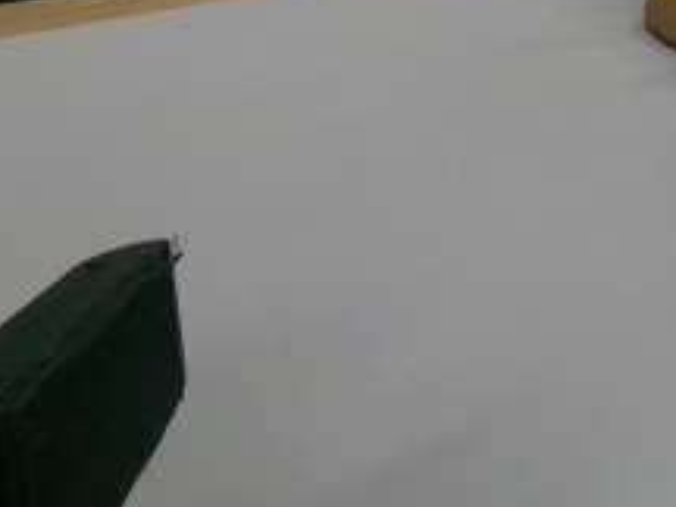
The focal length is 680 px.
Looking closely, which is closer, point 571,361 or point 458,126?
point 571,361

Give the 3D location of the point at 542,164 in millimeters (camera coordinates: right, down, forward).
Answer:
(93, -40, 298)

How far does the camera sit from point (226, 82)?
13.67 inches

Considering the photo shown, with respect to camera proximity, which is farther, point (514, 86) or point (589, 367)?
point (514, 86)

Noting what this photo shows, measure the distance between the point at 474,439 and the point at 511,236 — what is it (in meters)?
0.093

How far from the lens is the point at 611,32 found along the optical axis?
0.397 metres

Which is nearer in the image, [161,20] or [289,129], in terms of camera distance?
[289,129]

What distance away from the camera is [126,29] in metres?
0.390

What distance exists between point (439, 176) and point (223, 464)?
153mm

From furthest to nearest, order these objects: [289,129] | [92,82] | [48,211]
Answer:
[92,82] > [289,129] > [48,211]

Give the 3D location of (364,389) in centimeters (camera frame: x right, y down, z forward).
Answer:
(0.9, 4.2, 21.1)

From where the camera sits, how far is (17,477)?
67 mm

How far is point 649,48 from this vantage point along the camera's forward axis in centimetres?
38.4

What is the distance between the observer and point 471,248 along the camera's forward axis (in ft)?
0.844

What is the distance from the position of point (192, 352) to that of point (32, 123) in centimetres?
16.0

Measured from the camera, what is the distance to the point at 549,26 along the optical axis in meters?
0.403

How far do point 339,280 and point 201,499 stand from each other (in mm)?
89

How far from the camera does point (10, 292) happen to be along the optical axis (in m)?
0.243

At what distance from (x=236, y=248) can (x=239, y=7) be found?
215 mm

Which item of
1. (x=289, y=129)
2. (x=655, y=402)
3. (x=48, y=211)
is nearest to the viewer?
(x=655, y=402)

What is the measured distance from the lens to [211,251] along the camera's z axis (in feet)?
0.843

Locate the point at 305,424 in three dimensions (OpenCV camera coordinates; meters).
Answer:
(-0.009, 0.050, 0.203)

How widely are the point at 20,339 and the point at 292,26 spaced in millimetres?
351
